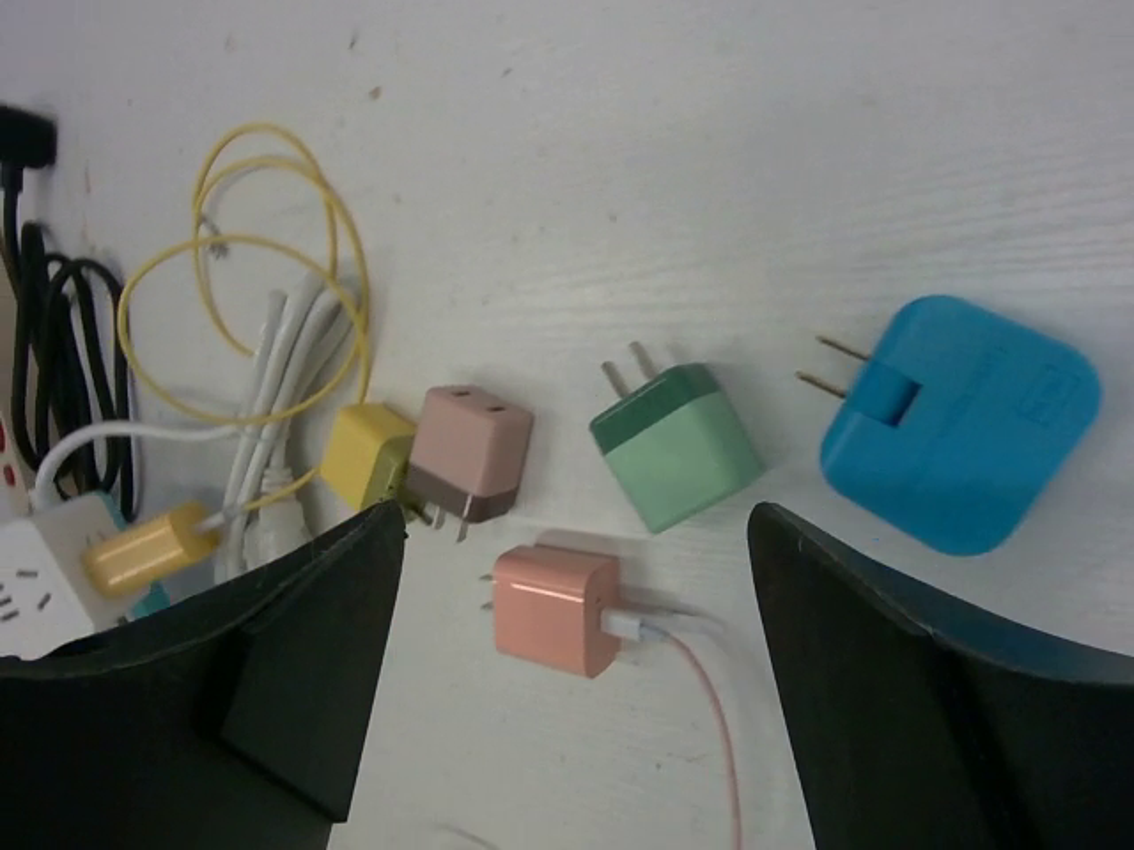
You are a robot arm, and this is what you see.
Q: If this photo were rotated 180 degrees, which would then sit nearer the top edge, the blue plug @ (957, 424) or the salmon plug @ (557, 610)?
A: the salmon plug
Q: In the picture, if the pink-brown plug @ (472, 452) slid a little to the right, would the sideways gap between the pink-brown plug @ (472, 452) and the blue plug @ (957, 424) widen?
A: no
Q: To keep a tool well away from the blue plug @ (957, 424), on which side of the pink-brown plug @ (472, 452) should it wait, left or right in the image?
A: left
Q: If sunlight bounced off a mirror at the salmon plug @ (557, 610) and landed on the yellow plug @ (367, 452), which way in the frame would the reflected light travel, right or left?
A: left
